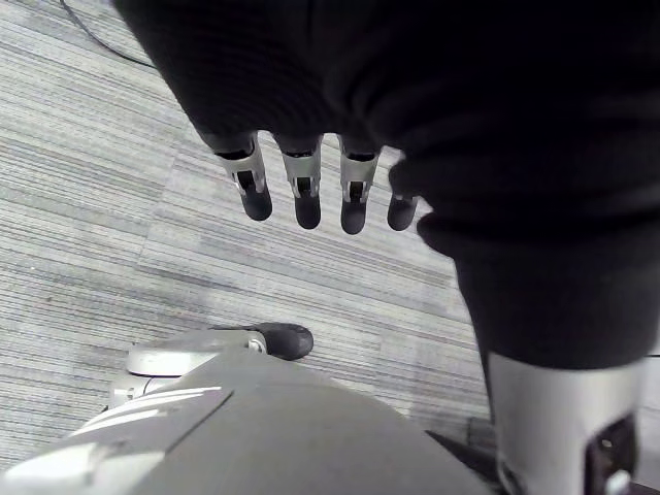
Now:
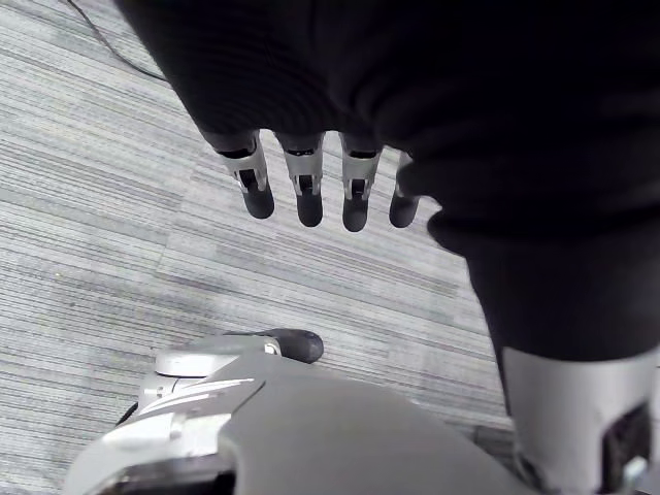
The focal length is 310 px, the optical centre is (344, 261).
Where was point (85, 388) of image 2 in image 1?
[64, 386]
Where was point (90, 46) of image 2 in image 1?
[65, 29]
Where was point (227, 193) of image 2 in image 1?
[211, 182]
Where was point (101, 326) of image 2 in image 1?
[80, 321]
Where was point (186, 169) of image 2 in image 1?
[167, 157]
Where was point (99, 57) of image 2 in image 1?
[74, 40]
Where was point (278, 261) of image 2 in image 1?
[266, 252]
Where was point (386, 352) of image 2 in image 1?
[378, 344]
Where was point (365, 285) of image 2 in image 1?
[356, 276]
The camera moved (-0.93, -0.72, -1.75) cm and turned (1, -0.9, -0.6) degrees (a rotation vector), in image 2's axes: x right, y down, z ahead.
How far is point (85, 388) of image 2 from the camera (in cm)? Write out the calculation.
Match in image 1: (64, 386)
Lens distortion: small
Corrected for the turn = (64, 386) rotated by (-1, 0.9, 0.6) degrees = (69, 388)
Parallax in x = 69 − 85 = -16 px
Pixels from centre = 69 − 344 = -275 px
Depth = (focal length × move right − pixels from centre × move ahead) ÷ parallax = (310 × (-0.93) − (-275) × (-1.75)) ÷ (-16) = (-288.3 − 481.25) ÷ (-16) = -769.55 ÷ (-16) = 48.1 cm
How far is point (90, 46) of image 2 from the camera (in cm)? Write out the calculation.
Match in image 1: (65, 29)
Lens distortion: too large to triangulate
Estimated depth ≈ 55.5 cm
